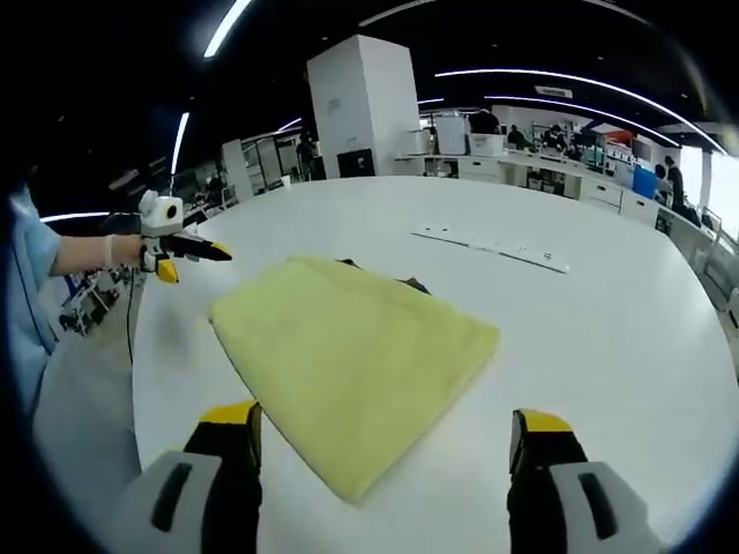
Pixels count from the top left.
Looking through the camera, pixel (323, 135) is about 2.6 m away.
The distance from the camera to pixel (193, 191) is 3.9 m.
Between pixel (181, 329) and pixel (340, 433), the object deeper in the scene is pixel (181, 329).
